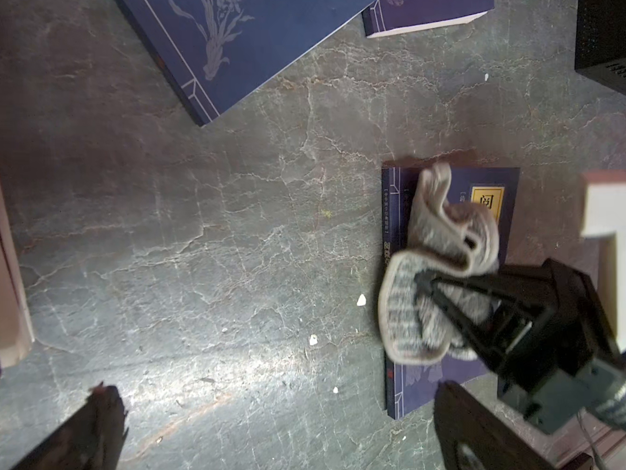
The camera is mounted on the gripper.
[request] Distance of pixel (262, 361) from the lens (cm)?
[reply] 20.3
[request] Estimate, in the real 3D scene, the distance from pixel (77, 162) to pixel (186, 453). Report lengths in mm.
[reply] 159
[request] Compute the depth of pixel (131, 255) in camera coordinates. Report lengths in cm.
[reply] 15.4
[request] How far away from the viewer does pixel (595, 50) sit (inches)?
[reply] 16.2
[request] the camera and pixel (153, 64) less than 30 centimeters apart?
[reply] Yes
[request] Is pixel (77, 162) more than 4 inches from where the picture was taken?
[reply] Yes
